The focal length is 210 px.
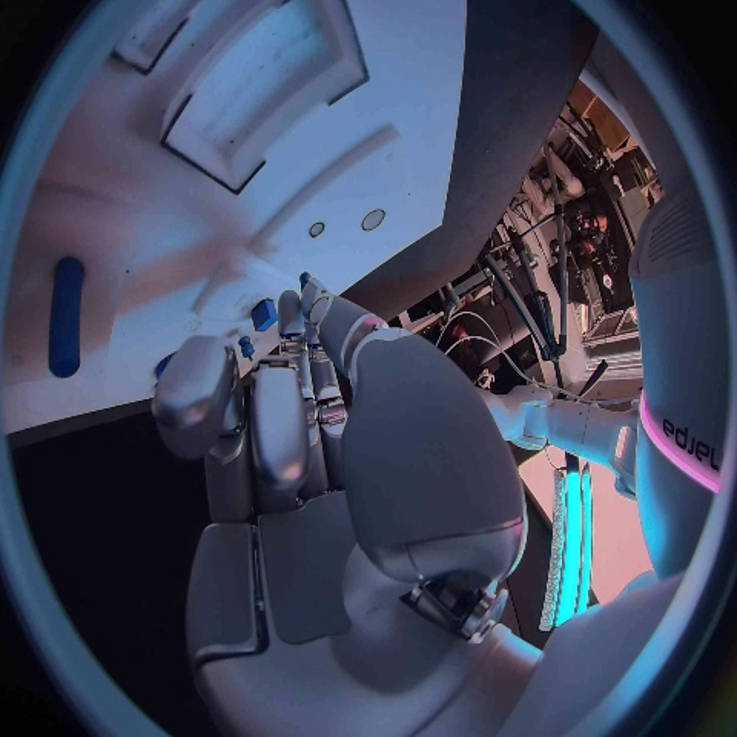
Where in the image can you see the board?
(154, 229)

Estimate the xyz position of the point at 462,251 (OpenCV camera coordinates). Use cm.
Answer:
(21.2, -19.8, 38.1)

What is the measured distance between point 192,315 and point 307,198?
122 millimetres

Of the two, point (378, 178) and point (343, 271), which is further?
point (343, 271)

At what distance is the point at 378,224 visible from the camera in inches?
6.74

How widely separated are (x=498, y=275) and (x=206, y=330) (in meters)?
0.667

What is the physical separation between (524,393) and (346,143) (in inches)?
18.94

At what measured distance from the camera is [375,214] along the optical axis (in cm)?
15.5

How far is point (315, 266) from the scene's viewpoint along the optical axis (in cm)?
17.9

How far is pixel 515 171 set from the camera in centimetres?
17.5

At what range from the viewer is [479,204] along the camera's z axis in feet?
0.756

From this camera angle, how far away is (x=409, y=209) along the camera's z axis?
0.177m

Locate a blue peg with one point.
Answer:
[65,315]

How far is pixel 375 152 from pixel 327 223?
0.054 m

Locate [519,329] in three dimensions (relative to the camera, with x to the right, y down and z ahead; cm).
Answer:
(110.9, -21.7, 120.4)

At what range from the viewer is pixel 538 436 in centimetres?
34.1

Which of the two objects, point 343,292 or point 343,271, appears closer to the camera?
point 343,271

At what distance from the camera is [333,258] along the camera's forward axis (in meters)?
0.185

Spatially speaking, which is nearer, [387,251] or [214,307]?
[214,307]
